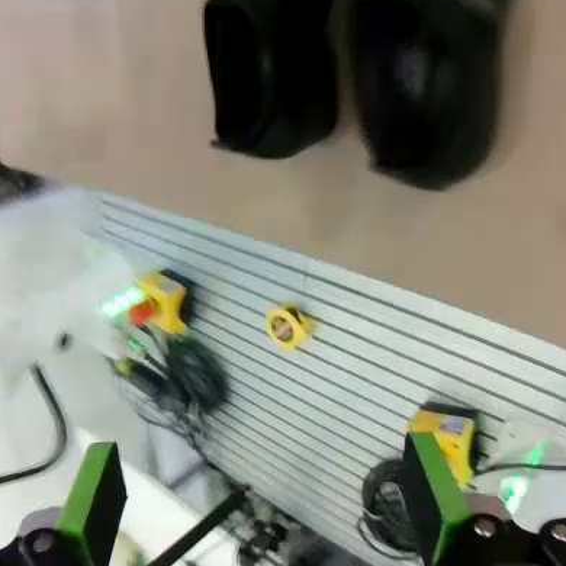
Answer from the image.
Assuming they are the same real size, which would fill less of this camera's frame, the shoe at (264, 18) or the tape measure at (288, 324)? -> the tape measure
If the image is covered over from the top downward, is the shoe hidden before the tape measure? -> yes
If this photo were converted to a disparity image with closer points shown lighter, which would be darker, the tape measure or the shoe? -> the tape measure
